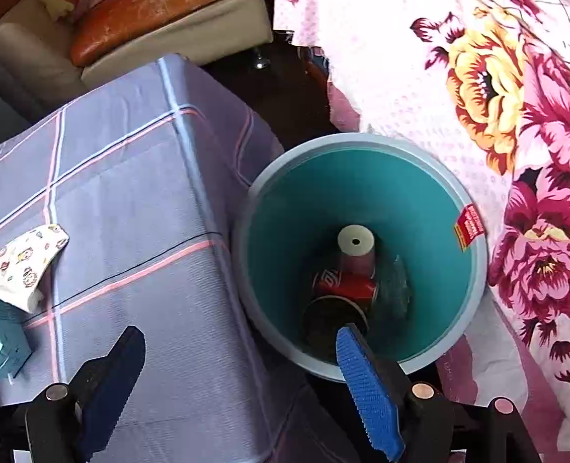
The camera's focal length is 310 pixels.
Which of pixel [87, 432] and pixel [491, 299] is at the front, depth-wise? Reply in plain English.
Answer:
Pixel [87, 432] is nearer.
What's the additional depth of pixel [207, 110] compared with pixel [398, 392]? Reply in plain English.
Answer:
Pixel [207, 110] sits 0.249 metres further back.
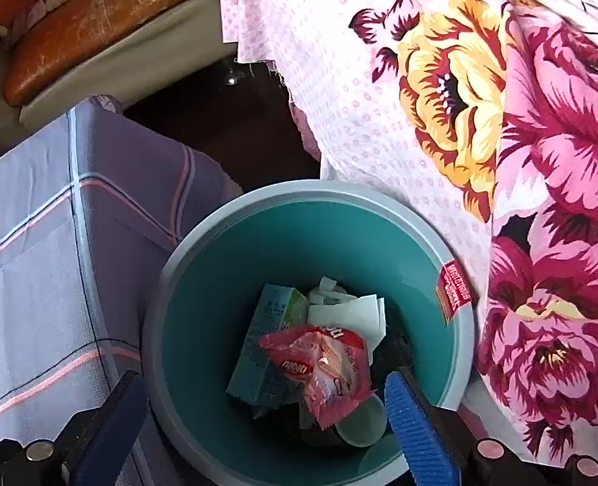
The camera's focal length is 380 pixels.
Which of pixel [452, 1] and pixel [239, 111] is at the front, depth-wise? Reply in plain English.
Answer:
Pixel [452, 1] is nearer.
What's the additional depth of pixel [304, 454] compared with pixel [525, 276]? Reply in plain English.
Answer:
Pixel [304, 454] sits 0.153 metres further back.
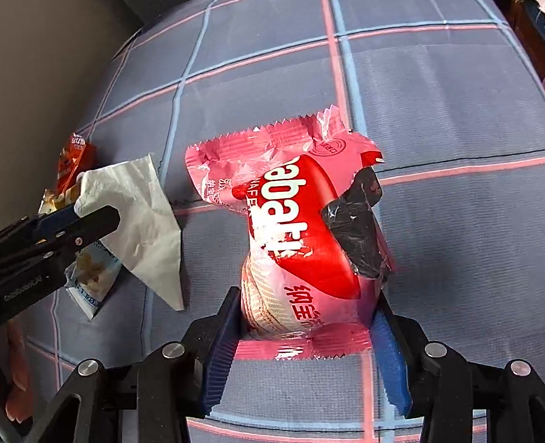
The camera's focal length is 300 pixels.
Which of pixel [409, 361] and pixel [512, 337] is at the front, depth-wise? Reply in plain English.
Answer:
Pixel [409, 361] is nearer.
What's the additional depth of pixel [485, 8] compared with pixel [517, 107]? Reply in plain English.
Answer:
Pixel [485, 8] sits 0.035 metres further back.
